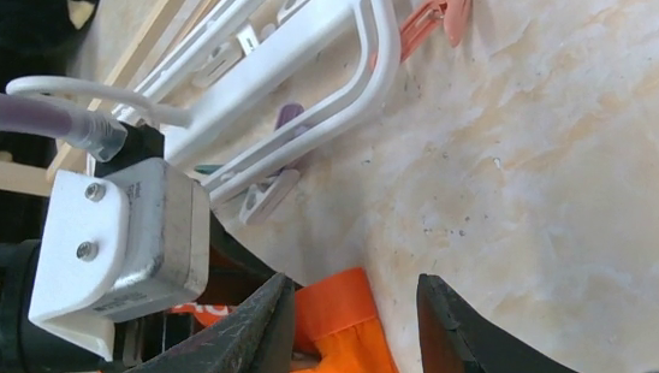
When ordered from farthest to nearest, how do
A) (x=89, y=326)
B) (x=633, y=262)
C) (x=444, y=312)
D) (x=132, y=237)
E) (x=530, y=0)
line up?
(x=530, y=0)
(x=633, y=262)
(x=89, y=326)
(x=132, y=237)
(x=444, y=312)

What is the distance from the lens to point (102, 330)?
187 mm

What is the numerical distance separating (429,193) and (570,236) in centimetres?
7.8

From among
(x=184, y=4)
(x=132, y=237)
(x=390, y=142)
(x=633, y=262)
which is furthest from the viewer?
(x=184, y=4)

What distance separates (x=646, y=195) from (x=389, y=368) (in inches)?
5.98

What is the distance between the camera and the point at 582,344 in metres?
0.212

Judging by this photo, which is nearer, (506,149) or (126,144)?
(126,144)

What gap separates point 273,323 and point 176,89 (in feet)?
1.295

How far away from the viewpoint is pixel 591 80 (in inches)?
9.04

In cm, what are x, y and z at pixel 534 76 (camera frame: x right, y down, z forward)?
(10.0, -5.4, 24.9)

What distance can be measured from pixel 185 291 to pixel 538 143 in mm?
171

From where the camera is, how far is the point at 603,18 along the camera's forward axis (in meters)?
0.231

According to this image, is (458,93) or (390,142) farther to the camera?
(390,142)

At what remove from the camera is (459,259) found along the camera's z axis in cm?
25.9

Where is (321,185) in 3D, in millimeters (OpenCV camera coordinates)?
(-4, 0, 334)

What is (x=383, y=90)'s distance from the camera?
254 mm

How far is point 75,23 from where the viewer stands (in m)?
0.621

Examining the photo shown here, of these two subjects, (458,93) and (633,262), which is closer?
(633,262)

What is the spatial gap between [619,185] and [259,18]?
0.276m

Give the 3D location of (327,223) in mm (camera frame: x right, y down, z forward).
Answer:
(0, 23, 326)

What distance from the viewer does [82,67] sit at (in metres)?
0.623

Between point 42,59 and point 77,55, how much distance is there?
36 millimetres

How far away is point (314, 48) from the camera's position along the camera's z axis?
0.300m
